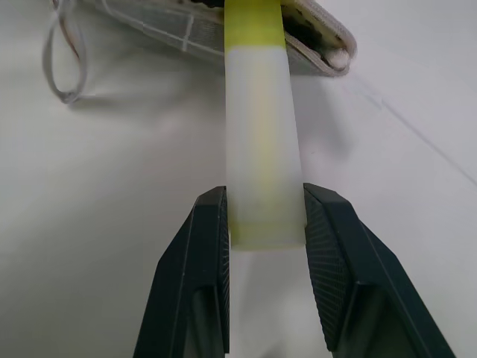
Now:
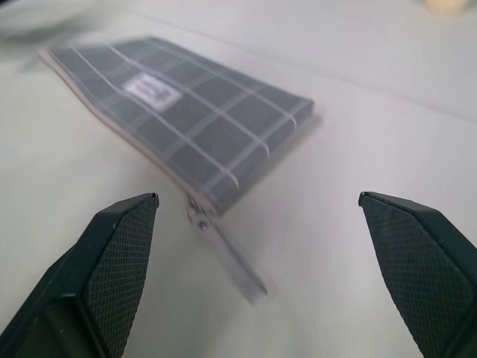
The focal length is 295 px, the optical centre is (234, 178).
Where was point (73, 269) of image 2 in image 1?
on the gripper
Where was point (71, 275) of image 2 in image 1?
on the gripper
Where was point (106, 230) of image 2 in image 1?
on the gripper
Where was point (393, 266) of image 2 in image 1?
on the gripper
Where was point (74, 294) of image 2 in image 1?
on the gripper
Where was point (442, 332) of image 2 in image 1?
on the gripper
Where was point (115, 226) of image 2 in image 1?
on the gripper
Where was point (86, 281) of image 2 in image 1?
on the gripper
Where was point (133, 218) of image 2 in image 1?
on the gripper
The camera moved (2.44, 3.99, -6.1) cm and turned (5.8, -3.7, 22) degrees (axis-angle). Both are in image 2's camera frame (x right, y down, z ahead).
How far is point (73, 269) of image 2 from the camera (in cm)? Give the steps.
Match in image 1: it moves with the camera, so can't triangulate
Estimated depth ≈ 5.9 cm
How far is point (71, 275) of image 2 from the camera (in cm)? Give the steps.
Match in image 1: it moves with the camera, so can't triangulate
Estimated depth ≈ 5.8 cm
